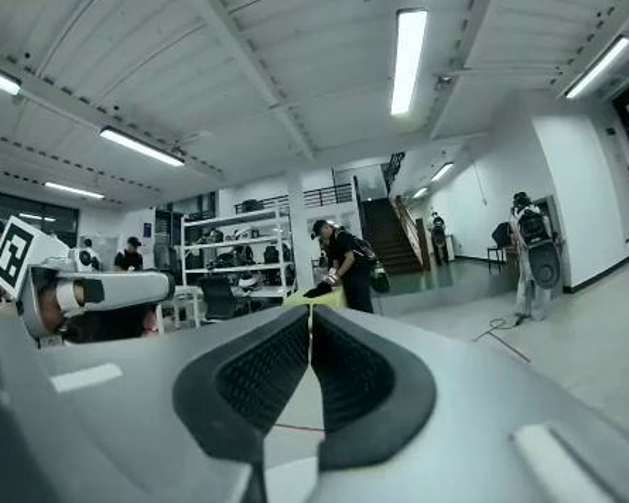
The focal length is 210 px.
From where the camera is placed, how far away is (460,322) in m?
2.39

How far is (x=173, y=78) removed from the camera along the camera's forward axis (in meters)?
1.43

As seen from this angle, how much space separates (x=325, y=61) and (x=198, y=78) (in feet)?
4.26

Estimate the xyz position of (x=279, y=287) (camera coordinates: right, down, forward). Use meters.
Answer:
(-0.603, 0.626, 3.710)

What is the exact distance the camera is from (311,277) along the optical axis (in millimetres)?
3585

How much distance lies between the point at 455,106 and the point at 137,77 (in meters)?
3.97

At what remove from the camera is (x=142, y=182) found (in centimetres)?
367.3

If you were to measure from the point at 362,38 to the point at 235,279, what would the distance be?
3774 mm

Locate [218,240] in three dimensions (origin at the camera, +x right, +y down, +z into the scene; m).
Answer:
(-1.712, -0.148, 3.658)

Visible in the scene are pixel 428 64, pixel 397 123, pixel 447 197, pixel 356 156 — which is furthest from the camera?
pixel 447 197

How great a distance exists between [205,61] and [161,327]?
11.040 ft

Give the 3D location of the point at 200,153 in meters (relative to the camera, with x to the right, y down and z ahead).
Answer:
(-1.898, -1.536, 2.998)

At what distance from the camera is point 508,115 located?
215.5cm

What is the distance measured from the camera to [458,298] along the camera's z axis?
3031mm

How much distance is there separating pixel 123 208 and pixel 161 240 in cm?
181.5

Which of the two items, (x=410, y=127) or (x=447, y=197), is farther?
(x=447, y=197)

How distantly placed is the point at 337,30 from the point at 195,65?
1.35 m

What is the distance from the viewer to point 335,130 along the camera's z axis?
9.465ft

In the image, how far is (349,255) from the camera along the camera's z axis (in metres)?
2.45

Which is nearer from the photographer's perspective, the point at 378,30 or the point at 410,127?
the point at 378,30

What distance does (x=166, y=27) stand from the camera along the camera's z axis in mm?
880

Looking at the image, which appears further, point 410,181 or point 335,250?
point 410,181

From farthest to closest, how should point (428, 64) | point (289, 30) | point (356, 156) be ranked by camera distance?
1. point (356, 156)
2. point (428, 64)
3. point (289, 30)
